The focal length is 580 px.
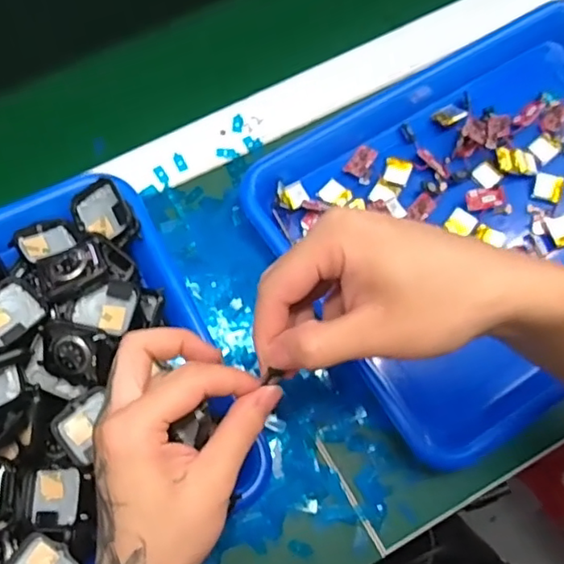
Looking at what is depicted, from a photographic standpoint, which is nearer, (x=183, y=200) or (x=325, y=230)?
(x=325, y=230)

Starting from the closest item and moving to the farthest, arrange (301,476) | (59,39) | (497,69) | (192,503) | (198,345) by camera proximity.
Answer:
(192,503), (198,345), (301,476), (497,69), (59,39)

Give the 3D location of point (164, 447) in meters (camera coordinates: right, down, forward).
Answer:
(-0.054, 0.077, 0.255)

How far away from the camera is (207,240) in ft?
1.40

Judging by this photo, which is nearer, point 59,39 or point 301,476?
point 301,476

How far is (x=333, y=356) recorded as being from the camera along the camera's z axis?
25.8cm

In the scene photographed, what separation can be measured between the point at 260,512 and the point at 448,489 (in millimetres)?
133

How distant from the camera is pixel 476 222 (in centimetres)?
45.5

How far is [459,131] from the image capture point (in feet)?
1.57

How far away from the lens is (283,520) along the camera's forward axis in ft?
1.20

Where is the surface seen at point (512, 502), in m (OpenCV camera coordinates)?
(0.412, 0.402, 1.066)

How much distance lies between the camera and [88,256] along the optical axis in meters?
0.35

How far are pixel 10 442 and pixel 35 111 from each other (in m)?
0.32

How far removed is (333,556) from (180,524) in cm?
15.3

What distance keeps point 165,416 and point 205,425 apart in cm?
2.6

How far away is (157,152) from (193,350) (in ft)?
0.67

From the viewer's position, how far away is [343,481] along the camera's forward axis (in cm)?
38.3

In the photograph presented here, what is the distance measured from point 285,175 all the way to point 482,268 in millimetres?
215

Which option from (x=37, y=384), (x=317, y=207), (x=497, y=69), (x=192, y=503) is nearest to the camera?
(x=192, y=503)

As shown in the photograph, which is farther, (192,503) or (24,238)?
(24,238)

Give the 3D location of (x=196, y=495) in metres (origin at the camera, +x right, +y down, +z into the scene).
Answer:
(-0.040, 0.102, 0.261)

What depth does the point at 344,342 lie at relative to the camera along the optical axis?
25.8cm

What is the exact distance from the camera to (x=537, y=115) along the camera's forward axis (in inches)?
19.45
